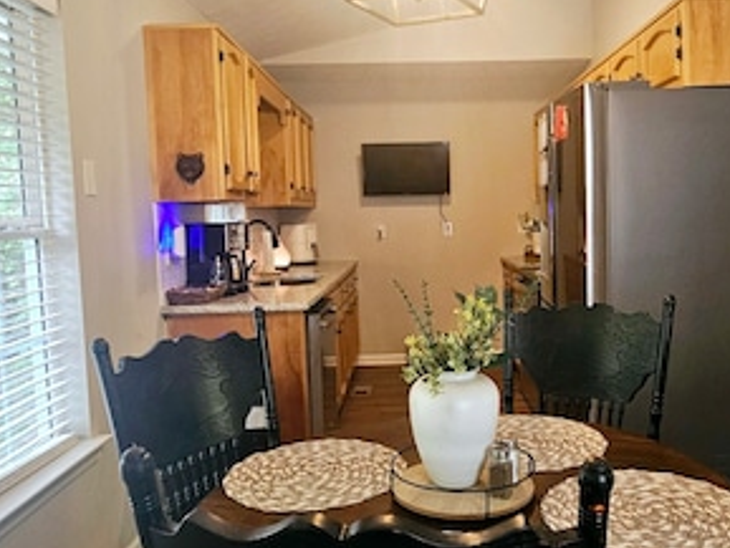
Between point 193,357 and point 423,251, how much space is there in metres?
4.40

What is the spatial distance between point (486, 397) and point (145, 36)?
2.57 metres

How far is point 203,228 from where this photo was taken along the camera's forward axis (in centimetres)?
386

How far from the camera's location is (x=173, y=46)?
3176mm

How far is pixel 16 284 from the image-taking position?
233 cm

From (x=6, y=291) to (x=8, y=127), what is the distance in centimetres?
52

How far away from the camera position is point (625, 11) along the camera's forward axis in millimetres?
4145

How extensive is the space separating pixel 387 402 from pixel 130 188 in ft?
8.35

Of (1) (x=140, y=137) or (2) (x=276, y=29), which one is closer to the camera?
(1) (x=140, y=137)

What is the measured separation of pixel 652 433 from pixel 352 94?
182 inches

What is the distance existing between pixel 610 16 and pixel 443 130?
182cm

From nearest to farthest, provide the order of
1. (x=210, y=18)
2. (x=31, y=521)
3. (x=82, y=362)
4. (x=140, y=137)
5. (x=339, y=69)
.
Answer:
(x=31, y=521) → (x=82, y=362) → (x=140, y=137) → (x=210, y=18) → (x=339, y=69)

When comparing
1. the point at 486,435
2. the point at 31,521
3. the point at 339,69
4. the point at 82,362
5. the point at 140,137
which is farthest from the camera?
the point at 339,69

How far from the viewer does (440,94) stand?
5.85 meters

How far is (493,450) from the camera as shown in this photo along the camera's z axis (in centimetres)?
137

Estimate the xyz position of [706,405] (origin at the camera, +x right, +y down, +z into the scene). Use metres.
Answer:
(1.41, 0.54, 2.71)

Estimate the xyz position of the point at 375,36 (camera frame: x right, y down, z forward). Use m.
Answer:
(0.10, -1.76, 5.05)

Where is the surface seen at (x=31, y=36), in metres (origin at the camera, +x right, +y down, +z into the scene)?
(-1.08, -0.79, 2.40)

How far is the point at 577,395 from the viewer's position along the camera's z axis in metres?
2.03

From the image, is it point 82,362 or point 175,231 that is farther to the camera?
point 175,231

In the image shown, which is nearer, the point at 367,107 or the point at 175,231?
the point at 175,231

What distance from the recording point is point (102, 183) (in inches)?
109

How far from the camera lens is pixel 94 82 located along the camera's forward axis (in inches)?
107
